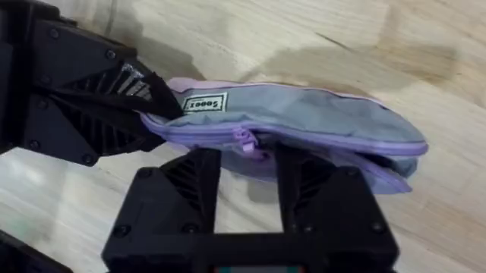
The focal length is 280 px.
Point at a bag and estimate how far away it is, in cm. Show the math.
Pixel: (304, 121)
Edges: (141, 116), (426, 150)
Size in the image = √((426 - 141)² + (150 - 116)²) = 287 px
Actual size ≈ 20.3 cm
Depth = focal length × actual size / size in the image = 280 × 20.3 / 287 = 19.8 cm
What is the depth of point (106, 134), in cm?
20.1
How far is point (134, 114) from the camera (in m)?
0.208
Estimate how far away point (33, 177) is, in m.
0.337
